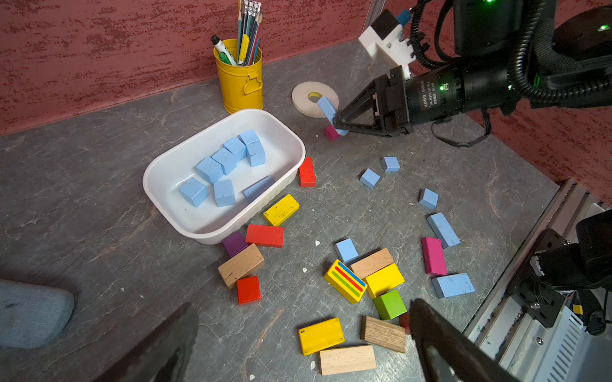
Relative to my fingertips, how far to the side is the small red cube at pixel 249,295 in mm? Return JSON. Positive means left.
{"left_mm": 73}

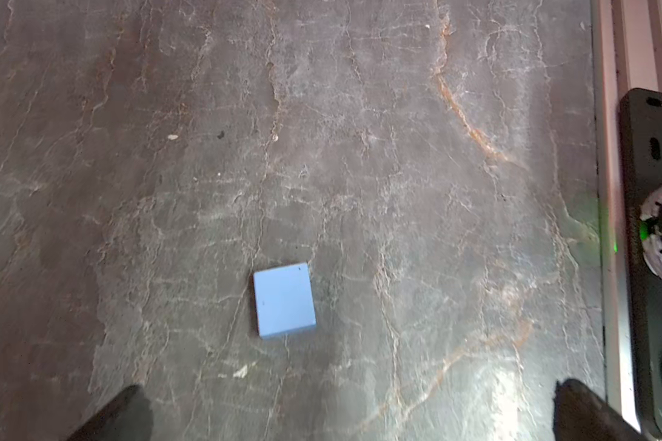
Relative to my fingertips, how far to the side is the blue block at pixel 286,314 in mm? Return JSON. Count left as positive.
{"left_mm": 33}

